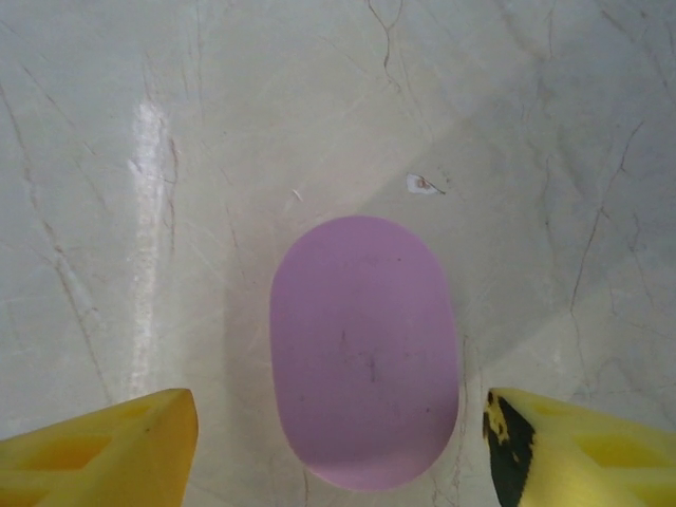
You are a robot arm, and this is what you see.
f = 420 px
Seen from the camera, the surface at x=118, y=231 lies at a depth of 11.4 centimetres.
The estimated distance from the pink oval charging case at x=364, y=354 to the surface at x=83, y=73 is 11.2 centimetres.
Straight-line distance, the surface at x=375, y=201 to the surface at x=85, y=329: 8.7 centimetres.
In this image, the depth of the surface at x=518, y=19 is roughly 12.5 centimetres.
The surface at x=26, y=139 and the surface at x=518, y=19 sit about 14.8 centimetres from each other.
The estimated depth of the surface at x=85, y=329 from the camera is 11.1 centimetres.
Taking depth into account, the surface at x=175, y=416 and the surface at x=118, y=231 are 5.7 centimetres apart.
The estimated depth of the surface at x=375, y=201 from the camera is 11.8 centimetres.
